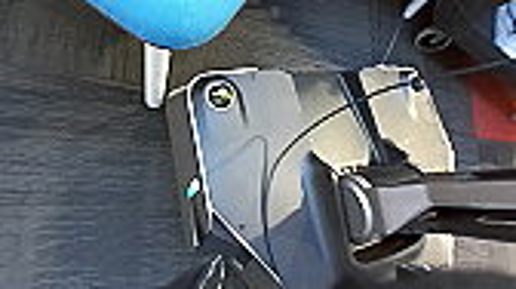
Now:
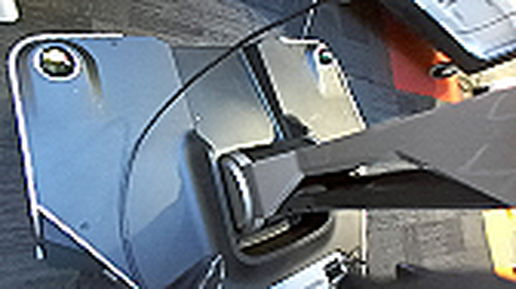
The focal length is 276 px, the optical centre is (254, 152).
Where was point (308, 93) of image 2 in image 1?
[401, 118]
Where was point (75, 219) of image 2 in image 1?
[236, 221]
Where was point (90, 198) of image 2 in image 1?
[244, 204]
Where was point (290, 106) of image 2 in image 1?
[387, 130]
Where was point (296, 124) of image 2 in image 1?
[394, 148]
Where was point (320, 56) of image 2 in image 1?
[413, 83]
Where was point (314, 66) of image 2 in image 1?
[407, 91]
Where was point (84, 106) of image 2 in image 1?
[237, 130]
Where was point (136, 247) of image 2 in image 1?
[274, 244]
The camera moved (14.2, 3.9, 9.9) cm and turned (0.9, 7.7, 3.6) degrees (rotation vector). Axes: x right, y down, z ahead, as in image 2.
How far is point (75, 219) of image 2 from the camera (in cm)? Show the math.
In image 1: (236, 221)
Lens distortion: small
Corrected for the turn = (236, 221) rotated by (-0.9, -7.7, -3.6) degrees = (203, 229)
Shift in x = 203 − 75 = 128 px
Pixels from centre = 203 − 254 = -51 px
Depth = (focal length × move right − pixels from centre × move ahead) ÷ shift = (276 × 14.2 − (-51) × 9.9) ÷ 128 = (3919.2 − (-504.9)) ÷ 128 = 4424.1 ÷ 128 = 34.6 cm
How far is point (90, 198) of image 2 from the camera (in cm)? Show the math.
In image 1: (244, 204)
Lens distortion: small
Corrected for the turn = (244, 204) rotated by (-0.9, -7.7, -3.6) degrees = (210, 211)
Shift in x = 210 − 90 = 120 px
Pixels from centre = 210 − 254 = -44 px
Depth = (focal length × move right − pixels from centre × move ahead) ÷ shift = (276 × 14.2 − (-44) × 9.9) ÷ 120 = (3919.2 − (-435.6)) ÷ 120 = 4354.8 ÷ 120 = 36.3 cm
